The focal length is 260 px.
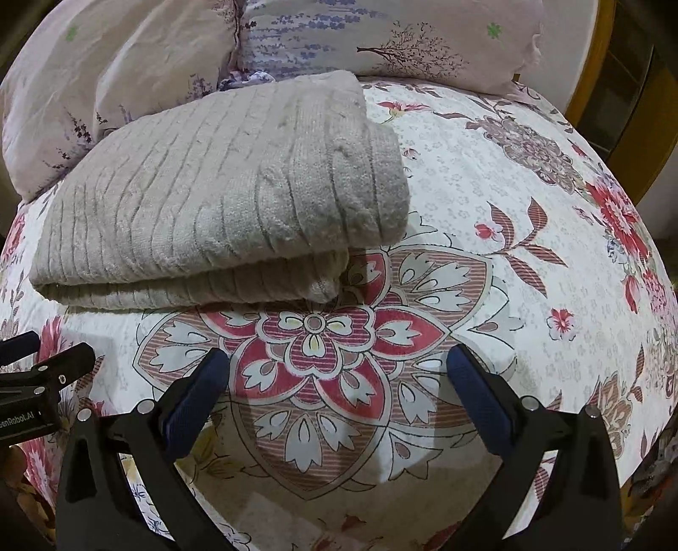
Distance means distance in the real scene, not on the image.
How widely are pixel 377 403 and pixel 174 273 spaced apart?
9.6cm

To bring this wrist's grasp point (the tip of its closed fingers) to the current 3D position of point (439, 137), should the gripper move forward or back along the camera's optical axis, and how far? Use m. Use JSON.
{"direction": "forward", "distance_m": 0.049}

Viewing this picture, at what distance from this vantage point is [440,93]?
0.227 meters

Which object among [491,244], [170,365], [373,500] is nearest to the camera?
[373,500]

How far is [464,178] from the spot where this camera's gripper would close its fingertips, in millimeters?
138

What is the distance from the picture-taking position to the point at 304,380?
9.9 cm

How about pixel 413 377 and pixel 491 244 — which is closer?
pixel 413 377

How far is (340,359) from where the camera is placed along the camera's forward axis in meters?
0.103

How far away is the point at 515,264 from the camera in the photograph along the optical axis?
0.122 meters

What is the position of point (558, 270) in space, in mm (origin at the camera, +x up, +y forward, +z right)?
(8, 121, 136)

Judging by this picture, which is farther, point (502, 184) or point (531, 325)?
point (502, 184)

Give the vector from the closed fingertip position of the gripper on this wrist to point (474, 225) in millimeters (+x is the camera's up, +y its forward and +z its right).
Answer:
(70, 5, 76)

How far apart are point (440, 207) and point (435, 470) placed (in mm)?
134

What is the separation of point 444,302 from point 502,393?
5.2 centimetres

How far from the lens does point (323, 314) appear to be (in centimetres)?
11.2

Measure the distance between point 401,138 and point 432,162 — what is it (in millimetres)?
34

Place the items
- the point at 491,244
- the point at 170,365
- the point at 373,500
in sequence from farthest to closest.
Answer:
the point at 491,244 → the point at 170,365 → the point at 373,500

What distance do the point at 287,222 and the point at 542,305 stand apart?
133mm

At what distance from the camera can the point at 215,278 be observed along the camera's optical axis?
100 millimetres

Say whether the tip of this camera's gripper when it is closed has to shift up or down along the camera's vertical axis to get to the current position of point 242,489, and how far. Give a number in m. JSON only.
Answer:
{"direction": "down", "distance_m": 0.047}

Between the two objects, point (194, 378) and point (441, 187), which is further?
point (441, 187)

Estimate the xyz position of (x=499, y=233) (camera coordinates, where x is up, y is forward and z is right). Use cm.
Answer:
(2.9, 13.2, 9.4)

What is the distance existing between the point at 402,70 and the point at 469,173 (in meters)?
0.184

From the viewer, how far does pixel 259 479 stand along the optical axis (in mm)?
79

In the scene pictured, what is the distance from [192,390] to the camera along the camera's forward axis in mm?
74

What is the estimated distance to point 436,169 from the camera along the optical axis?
0.514ft

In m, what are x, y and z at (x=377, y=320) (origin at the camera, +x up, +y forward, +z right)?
(-0.016, 0.111, 0.016)
